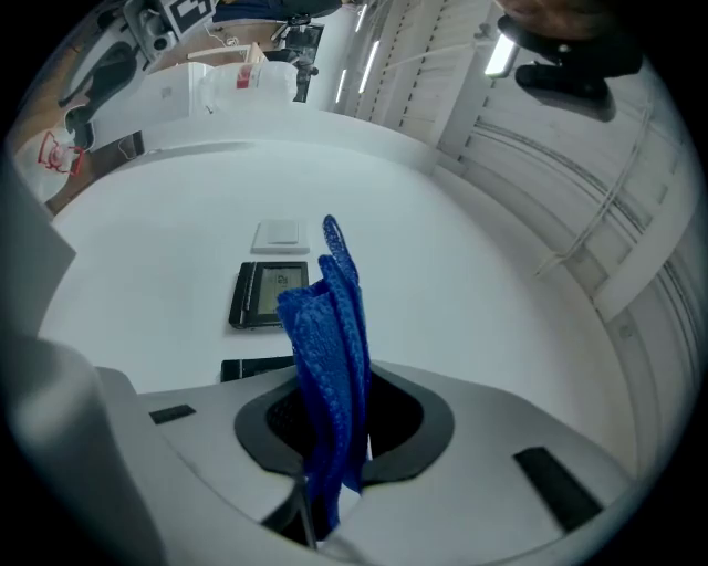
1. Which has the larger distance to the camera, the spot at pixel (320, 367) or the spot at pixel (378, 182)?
the spot at pixel (378, 182)
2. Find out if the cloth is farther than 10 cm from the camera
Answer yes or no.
no
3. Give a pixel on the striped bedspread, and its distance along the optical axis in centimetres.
not found
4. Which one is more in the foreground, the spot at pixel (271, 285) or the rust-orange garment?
not in view
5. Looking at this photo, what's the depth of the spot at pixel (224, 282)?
17.9 cm
